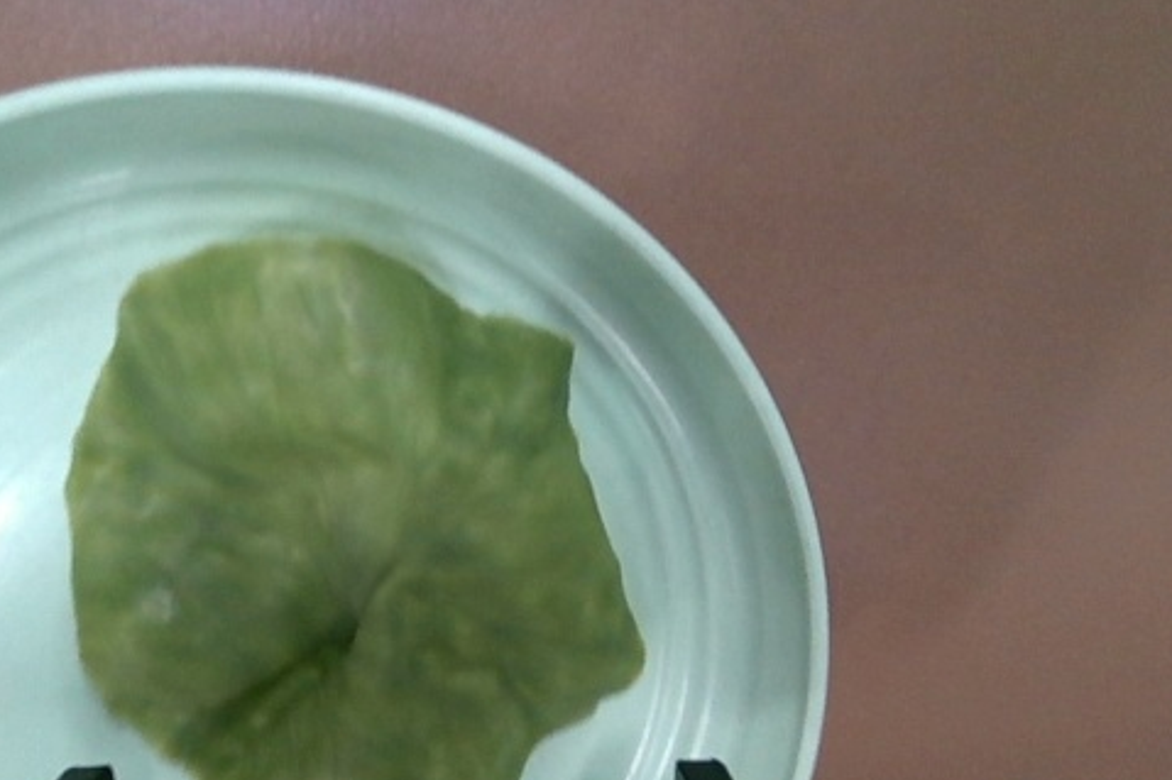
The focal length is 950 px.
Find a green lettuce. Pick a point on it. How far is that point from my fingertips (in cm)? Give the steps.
Where the fingertips would meet: at (398, 774), depth ≈ 16.4 cm
Green lettuce: at (348, 585), depth ≈ 15.6 cm
Forward = object depth − fingertip depth = 15.6 − 16.4 = -0.8 cm
Right of the fingertips ≈ -0.8 cm
Down from the fingertips ≈ -3.4 cm
Distance = √(forward² + right² + down²) = √((-0.8)² + (-0.8)² + (-3.4)²) = 3.6 cm
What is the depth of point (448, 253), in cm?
15.7
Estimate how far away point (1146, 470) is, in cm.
20.6
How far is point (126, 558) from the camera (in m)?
0.156
